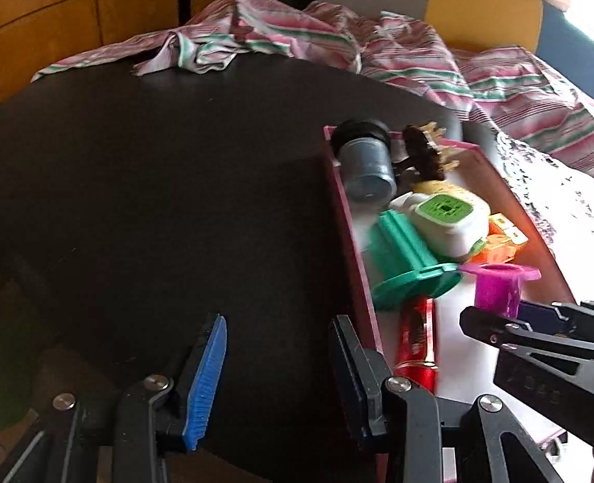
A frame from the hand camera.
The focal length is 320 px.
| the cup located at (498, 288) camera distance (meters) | 0.164 |
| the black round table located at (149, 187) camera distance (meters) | 0.263 |
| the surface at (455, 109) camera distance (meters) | 0.573 |
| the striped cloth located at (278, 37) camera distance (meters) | 0.520 |
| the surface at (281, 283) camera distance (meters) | 0.214 |
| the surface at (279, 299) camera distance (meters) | 0.206 |
